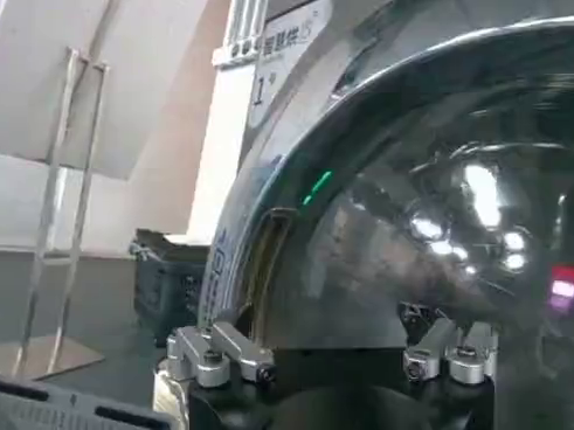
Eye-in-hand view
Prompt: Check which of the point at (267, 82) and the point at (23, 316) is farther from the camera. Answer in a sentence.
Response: The farther one is the point at (23, 316).

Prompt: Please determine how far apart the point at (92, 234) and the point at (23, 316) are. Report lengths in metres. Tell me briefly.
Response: approx 1.32 m

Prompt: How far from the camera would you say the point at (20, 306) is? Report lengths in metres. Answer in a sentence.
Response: Its depth is about 1.72 m.

